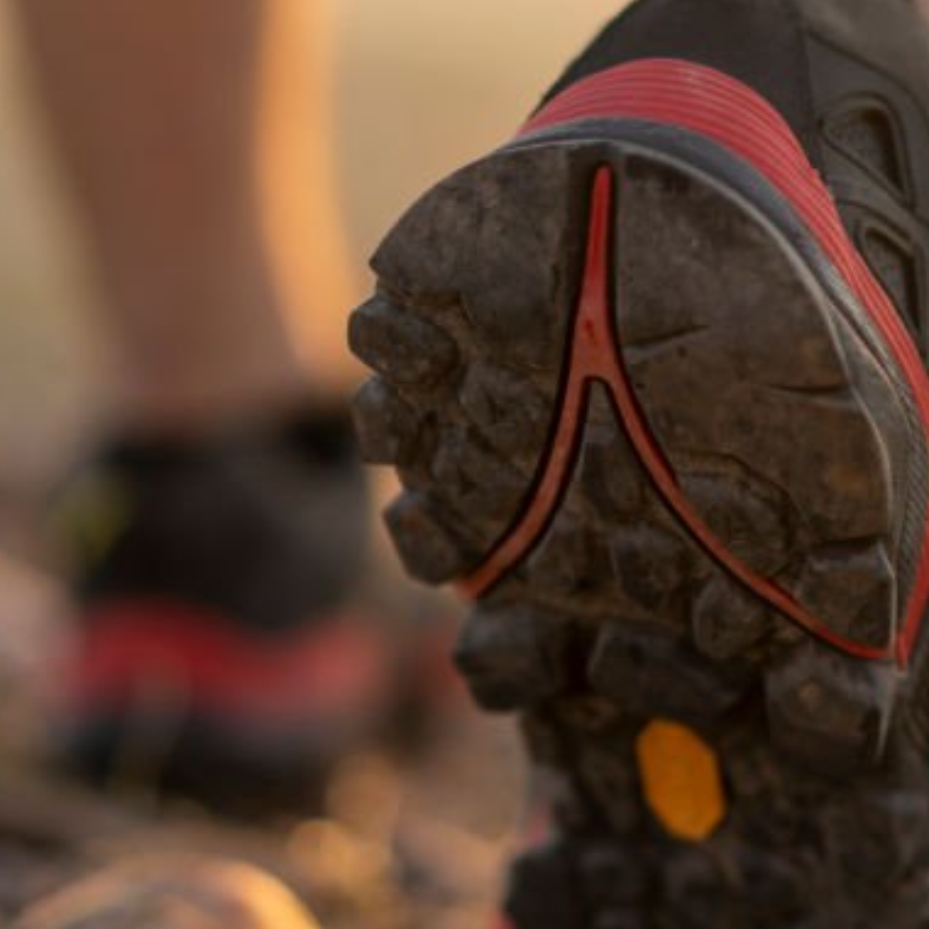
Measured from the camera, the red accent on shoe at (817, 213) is 22.3 inches away.
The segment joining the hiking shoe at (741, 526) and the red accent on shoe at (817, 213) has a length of 2.1 inches.
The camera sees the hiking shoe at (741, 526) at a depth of 22.2 inches.
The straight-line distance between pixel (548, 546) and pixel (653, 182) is 2.8 inches.
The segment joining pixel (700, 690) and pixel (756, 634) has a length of 0.8 inches.
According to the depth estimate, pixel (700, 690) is 23.3 inches from the camera.
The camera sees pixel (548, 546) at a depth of 23.0 inches.
